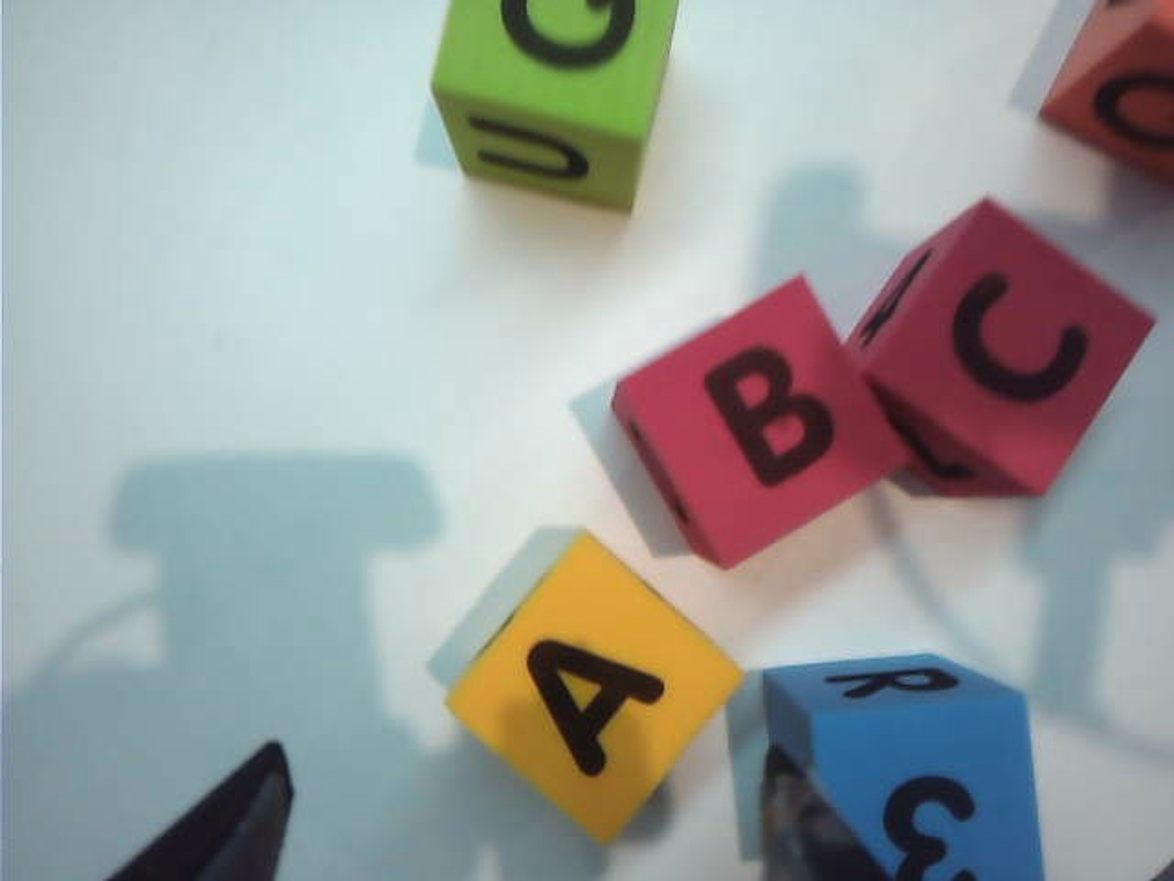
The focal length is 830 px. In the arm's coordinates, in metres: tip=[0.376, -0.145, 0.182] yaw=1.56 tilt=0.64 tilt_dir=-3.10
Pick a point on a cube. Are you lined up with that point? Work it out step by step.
Cube: at (543, 83)
Where the gripper would land if it went straight down: (573, 667)
Offset right in the picture: about -0.010 m
Offset up in the picture: about 0.135 m
Picture right, in the arm's axes = (cos(yaw), sin(yaw)) = (cos(1.56), sin(1.56)) = (0.011, 1.000)
Picture up, in the arm's axes = (-sin(yaw), cos(yaw)) = (-1.000, 0.011)
Move = offset right * picture right + offset up * picture up = -0.010 * (0.011, 1.000) + 0.135 * (-1.000, 0.011) = (-0.135, -0.009) m
Goal = tip + move = (0.376, -0.145) + (-0.135, -0.009) = (0.241, -0.154) m
Distance to move = sqrt((-0.135)^2 + (-0.009)^2) = 0.135 m
Lined up (within 0.02 m)? 0.135 >= 0.02, so no
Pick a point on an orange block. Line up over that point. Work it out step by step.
Orange block: at (1110, 92)
Where the gripper would land if it went straight down: (573, 667)
Offset right in the picture: about 0.139 m
Offset up in the picture: about 0.155 m
Picture right, in the arm's axes = (cos(yaw), sin(yaw)) = (cos(1.56), sin(1.56)) = (0.011, 1.000)
Picture up, in the arm's axes = (-sin(yaw), cos(yaw)) = (-1.000, 0.011)
Move = offset right * picture right + offset up * picture up = 0.139 * (0.011, 1.000) + 0.155 * (-1.000, 0.011) = (-0.153, 0.141) m
Goal = tip + move = (0.376, -0.145) + (-0.153, 0.141) = (0.223, -0.004) m
Distance to move = sqrt((-0.153)^2 + 0.141^2) = 0.208 m
Lined up before moving (within 0.02 m)? 0.208 >= 0.02, so no
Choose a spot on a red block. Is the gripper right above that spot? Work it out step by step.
Red block: at (756, 426)
Where the gripper would land if it went straight down: (573, 667)
Offset right in the picture: about 0.041 m
Offset up in the picture: about 0.056 m
Picture right, in the arm's axes = (cos(yaw), sin(yaw)) = (cos(1.56), sin(1.56)) = (0.011, 1.000)
Picture up, in the arm's axes = (-sin(yaw), cos(yaw)) = (-1.000, 0.011)
Move = offset right * picture right + offset up * picture up = 0.041 * (0.011, 1.000) + 0.056 * (-1.000, 0.011) = (-0.056, 0.042) m
Goal = tip + move = (0.376, -0.145) + (-0.056, 0.042) = (0.320, -0.103) m
Distance to move = sqrt((-0.056)^2 + 0.042^2) = 0.070 m
Lined up (within 0.02 m)? 0.070 >= 0.02, so no
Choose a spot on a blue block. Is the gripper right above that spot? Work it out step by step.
Blue block: at (910, 742)
Where the gripper would land if it went straight down: (573, 667)
Offset right in the picture: about 0.076 m
Offset up in the picture: about -0.014 m
Picture right, in the arm's axes = (cos(yaw), sin(yaw)) = (cos(1.56), sin(1.56)) = (0.011, 1.000)
Picture up, in the arm's axes = (-sin(yaw), cos(yaw)) = (-1.000, 0.011)
Move = offset right * picture right + offset up * picture up = 0.076 * (0.011, 1.000) + (-0.014) * (-1.000, 0.011) = (0.015, 0.076) m
Goal = tip + move = (0.376, -0.145) + (0.015, 0.076) = (0.391, -0.069) m
Distance to move = sqrt(0.015^2 + 0.076^2) = 0.077 m
Lined up (within 0.02 m)? 0.077 >= 0.02, so no
